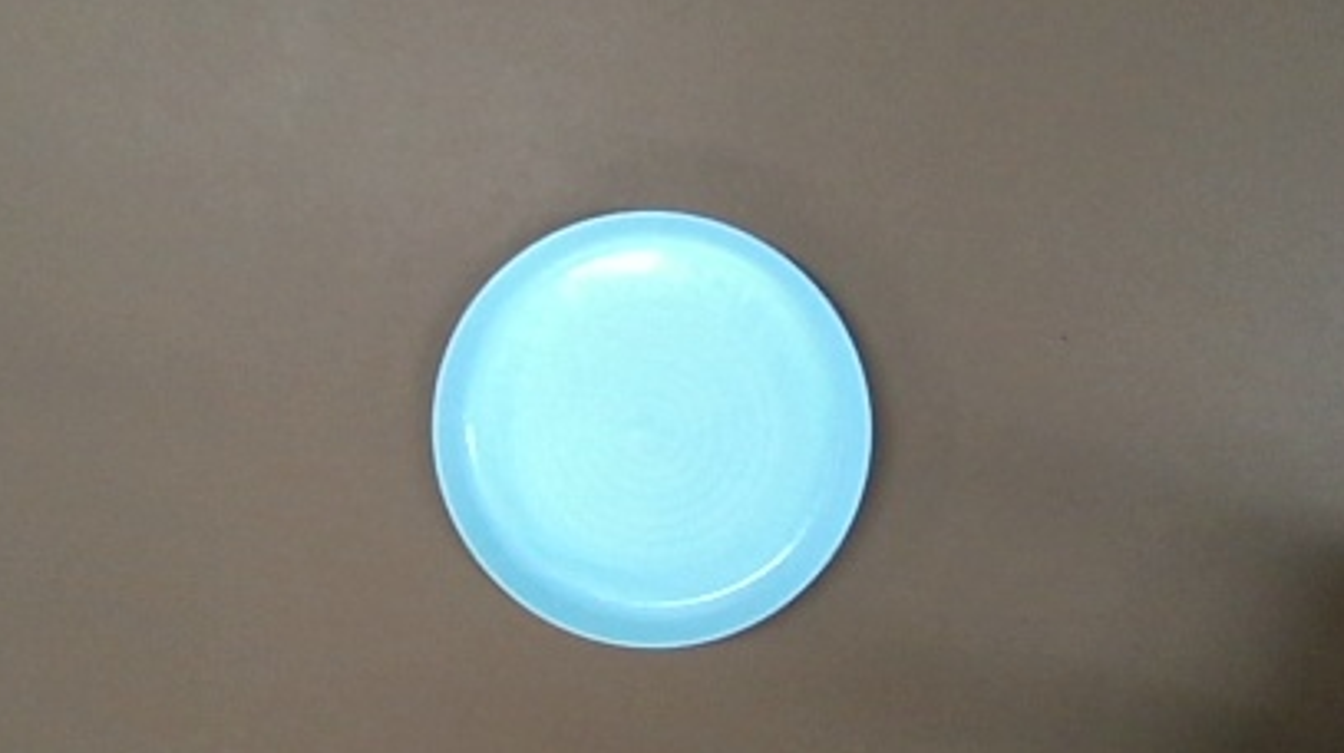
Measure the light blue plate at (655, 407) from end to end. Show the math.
Physical size ≈ 18.5 cm
Edges: (434, 429), (870, 429)
Size in the image = 870 - 434 = 436 px
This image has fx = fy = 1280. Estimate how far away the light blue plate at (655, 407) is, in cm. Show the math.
Distance from the camera = focal length · physical size / size in the image = 1280 · 18.5 / 436 = 54.3 cm
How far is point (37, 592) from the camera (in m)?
0.622
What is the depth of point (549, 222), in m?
0.554
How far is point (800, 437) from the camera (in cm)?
53.8
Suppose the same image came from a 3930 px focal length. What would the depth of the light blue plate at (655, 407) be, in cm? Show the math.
Distance from the camera = focal length · physical size / size in the image = 3930 · 18.5 / 436 = 166.8 cm
